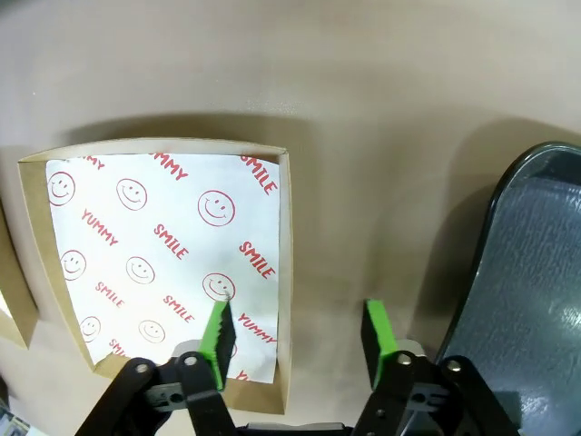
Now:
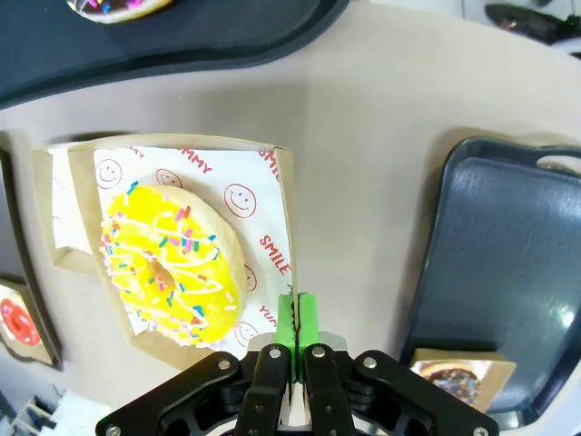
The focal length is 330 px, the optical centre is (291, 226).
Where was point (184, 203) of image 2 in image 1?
moved
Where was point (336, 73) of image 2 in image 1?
[264, 11]
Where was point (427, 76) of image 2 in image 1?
[453, 15]
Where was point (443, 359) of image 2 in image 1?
out of view
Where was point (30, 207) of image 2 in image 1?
out of view
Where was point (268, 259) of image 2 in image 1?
moved
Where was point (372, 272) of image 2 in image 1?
[347, 361]
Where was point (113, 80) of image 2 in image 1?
out of view
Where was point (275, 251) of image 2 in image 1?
moved
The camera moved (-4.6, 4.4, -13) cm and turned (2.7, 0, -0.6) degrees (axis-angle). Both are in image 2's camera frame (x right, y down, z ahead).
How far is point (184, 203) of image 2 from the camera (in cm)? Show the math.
Same point in image 1: it moved, so can't triangulate
Depth ≈ 14.2 cm
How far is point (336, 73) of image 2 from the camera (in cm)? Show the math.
Same point in image 1: (264, 11)
Lens distortion: too large to triangulate
Depth ≈ 24.5 cm
